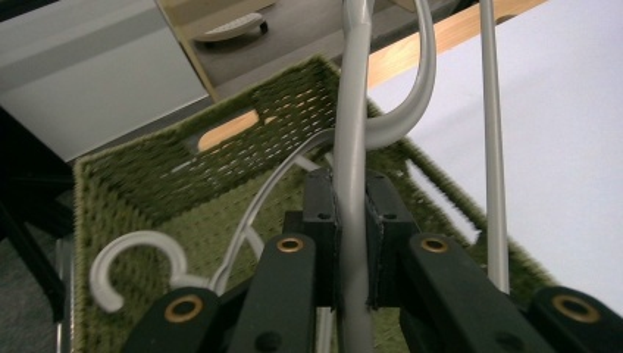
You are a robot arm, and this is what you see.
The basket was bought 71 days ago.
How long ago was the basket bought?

The basket was bought 71 days ago.

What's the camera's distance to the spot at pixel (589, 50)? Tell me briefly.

Approximately 42.4 centimeters.

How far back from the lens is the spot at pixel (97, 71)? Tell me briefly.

Around 115.8 centimeters.

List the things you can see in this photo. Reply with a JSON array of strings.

["woven basket", "grey hangers", "black gripper fingers", "white surface", "wooden edge"]

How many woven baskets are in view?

Just one.

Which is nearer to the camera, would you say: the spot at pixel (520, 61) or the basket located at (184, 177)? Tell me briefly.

The basket located at (184, 177) is closer to the camera.

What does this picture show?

A black gripper is holding a grey plastic hanger over a green woven basket that has another hanger in it.

